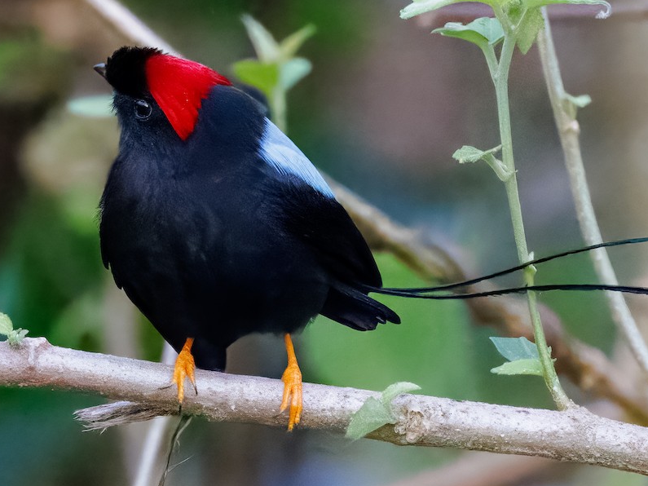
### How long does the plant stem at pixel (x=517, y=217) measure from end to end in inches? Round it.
4

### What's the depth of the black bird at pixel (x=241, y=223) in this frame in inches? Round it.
14

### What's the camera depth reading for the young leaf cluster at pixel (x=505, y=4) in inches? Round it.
12

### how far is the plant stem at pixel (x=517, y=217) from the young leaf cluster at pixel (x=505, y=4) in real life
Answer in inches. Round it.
2

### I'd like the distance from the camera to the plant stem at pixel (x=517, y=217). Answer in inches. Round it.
12

